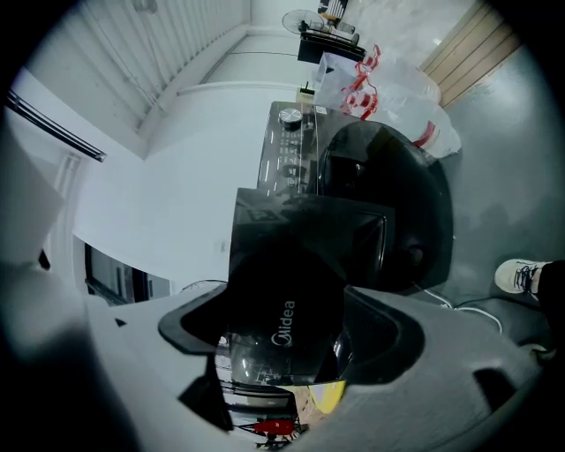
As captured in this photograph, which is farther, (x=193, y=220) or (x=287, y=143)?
(x=193, y=220)

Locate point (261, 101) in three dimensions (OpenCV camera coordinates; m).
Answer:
(-0.258, -1.425, 1.233)

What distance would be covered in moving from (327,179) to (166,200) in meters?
1.434

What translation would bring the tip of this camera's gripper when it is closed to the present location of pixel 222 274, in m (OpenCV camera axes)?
(-0.507, 0.381, 0.904)

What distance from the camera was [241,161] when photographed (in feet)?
3.693

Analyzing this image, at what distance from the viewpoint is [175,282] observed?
1263mm

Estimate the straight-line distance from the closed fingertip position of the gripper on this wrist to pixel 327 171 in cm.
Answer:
26.0

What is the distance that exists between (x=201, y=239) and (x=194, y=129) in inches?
48.00

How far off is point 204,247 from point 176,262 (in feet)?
1.085

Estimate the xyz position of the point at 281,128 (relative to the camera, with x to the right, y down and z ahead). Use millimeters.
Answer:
(-7, -258, 318)

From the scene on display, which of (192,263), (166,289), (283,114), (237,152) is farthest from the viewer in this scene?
(166,289)

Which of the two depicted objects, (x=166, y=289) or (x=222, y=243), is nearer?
(x=222, y=243)

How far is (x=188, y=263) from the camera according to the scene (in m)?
0.989

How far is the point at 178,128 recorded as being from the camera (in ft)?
3.653

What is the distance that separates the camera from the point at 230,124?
1.164 metres

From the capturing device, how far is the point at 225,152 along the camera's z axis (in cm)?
112.3

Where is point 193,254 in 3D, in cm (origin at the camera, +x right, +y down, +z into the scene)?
(-77.5, 27.3, 100.4)

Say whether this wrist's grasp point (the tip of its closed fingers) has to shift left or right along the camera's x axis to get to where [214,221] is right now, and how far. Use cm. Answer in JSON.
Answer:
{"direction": "left", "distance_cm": 57.4}

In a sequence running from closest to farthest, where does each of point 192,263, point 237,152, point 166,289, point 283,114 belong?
1. point 283,114
2. point 192,263
3. point 237,152
4. point 166,289

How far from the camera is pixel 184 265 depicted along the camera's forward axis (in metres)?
0.983

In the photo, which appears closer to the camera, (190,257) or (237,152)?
(190,257)

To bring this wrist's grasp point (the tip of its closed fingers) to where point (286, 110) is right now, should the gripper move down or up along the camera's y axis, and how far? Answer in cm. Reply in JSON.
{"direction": "up", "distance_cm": 37.2}

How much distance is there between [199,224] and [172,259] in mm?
427

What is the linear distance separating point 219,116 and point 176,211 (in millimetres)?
1138

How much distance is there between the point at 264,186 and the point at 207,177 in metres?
1.075

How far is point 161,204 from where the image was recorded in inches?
39.84

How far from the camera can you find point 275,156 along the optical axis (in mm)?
304
